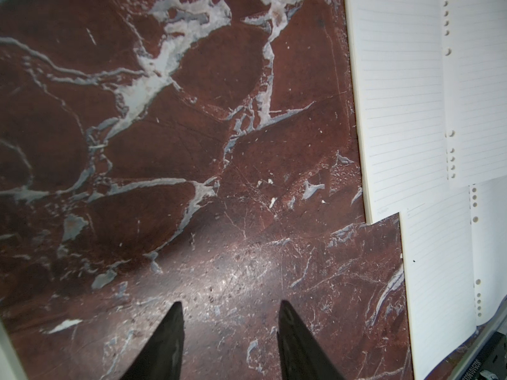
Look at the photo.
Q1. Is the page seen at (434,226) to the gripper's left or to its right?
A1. Right

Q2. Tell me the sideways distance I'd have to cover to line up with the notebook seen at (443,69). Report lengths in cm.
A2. Right: 24.5cm

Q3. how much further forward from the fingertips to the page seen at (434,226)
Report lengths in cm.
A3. Approx. 14.5cm

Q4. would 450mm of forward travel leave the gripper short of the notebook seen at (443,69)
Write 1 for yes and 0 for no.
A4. 0

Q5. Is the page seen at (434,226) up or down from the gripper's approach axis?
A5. Down

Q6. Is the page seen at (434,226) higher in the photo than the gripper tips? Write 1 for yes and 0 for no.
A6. 1

